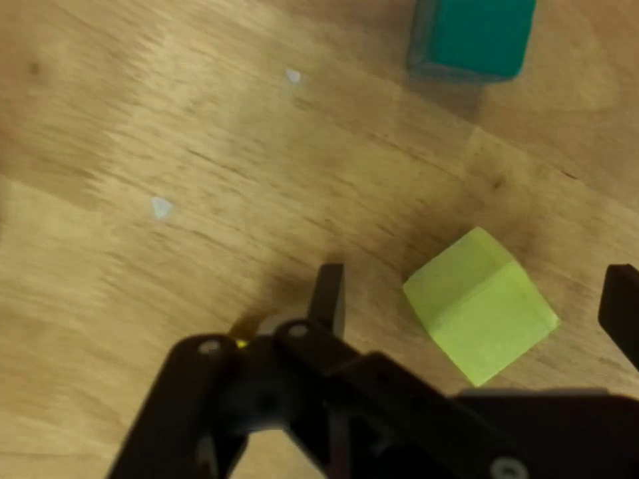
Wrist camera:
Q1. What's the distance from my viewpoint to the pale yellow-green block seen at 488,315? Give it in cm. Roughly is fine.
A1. 14

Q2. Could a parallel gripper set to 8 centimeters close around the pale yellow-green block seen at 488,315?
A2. Yes.

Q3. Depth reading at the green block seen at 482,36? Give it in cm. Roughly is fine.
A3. 12

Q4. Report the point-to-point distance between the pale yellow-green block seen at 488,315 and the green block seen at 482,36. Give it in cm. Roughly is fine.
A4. 8

